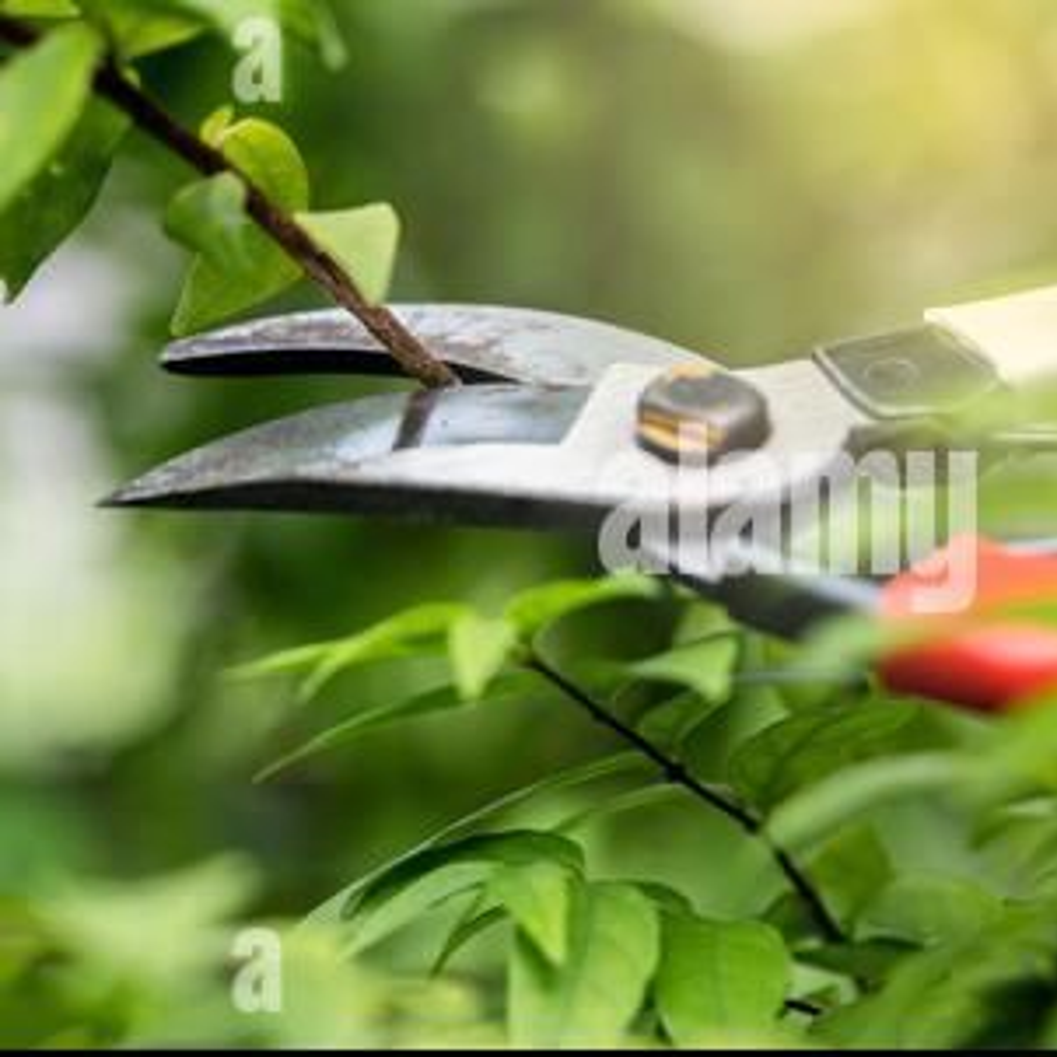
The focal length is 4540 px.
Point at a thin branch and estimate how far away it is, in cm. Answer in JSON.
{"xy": [698, 792], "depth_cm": 62.0}
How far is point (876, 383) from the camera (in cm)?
61.6
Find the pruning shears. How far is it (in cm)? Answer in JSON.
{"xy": [813, 428], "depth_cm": 61.1}
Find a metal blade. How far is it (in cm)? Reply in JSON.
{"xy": [509, 460], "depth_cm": 59.9}
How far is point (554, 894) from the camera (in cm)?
56.0
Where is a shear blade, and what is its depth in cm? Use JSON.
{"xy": [442, 334], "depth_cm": 66.7}
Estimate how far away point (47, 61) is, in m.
0.543
